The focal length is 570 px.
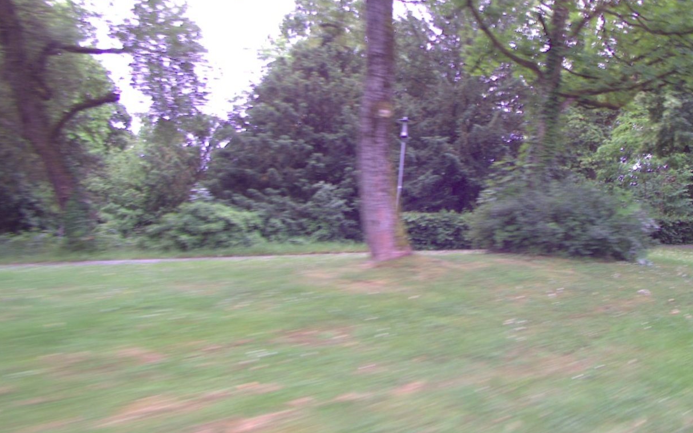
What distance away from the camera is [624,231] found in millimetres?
9332

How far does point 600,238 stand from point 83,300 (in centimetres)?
770

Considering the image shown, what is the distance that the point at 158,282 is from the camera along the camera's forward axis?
6.97 m

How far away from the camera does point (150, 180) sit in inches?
1172

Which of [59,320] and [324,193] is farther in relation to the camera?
[324,193]

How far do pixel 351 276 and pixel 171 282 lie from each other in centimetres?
221

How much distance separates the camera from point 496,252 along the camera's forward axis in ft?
33.2

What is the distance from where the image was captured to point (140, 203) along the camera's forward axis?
104ft

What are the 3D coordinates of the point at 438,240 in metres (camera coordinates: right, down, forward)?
(3.08, 0.77, 18.59)

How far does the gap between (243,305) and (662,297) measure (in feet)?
17.4

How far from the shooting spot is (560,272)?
7.94 meters

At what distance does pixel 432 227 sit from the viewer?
18.4 meters

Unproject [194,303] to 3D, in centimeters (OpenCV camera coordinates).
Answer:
(-153, 86, 595)

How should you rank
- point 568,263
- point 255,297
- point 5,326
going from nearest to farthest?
point 5,326 → point 255,297 → point 568,263

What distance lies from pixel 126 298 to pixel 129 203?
25.2m

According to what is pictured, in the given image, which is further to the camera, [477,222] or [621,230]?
[477,222]

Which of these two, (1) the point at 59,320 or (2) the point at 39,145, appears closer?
(1) the point at 59,320

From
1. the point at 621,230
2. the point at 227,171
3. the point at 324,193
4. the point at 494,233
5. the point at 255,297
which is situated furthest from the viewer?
the point at 227,171

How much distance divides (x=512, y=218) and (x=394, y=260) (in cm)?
332

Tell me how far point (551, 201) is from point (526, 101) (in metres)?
2.54

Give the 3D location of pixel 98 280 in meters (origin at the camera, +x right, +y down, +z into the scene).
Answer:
(-2.94, 0.74, 7.09)

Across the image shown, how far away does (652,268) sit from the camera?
8.83 meters

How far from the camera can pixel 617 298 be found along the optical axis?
6.85 meters
